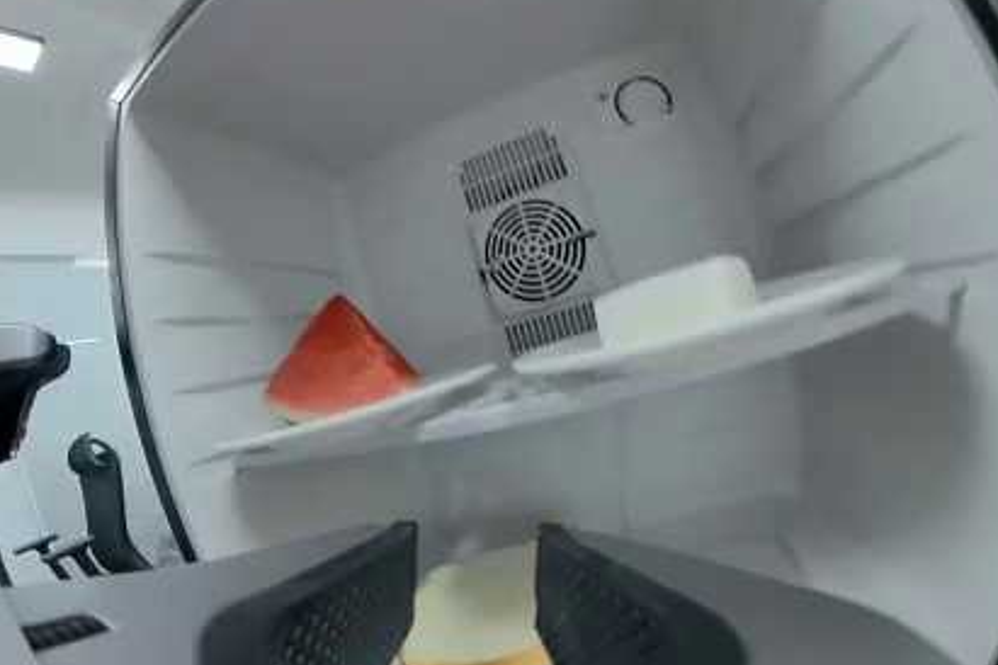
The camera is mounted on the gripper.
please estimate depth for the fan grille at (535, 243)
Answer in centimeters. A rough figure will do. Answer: Somewhere near 29 centimeters.
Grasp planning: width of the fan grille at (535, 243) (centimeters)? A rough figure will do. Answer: 8 centimeters
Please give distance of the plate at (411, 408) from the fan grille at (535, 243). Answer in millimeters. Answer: approx 201 millimeters
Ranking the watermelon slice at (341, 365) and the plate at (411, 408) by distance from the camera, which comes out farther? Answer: That would be the watermelon slice.
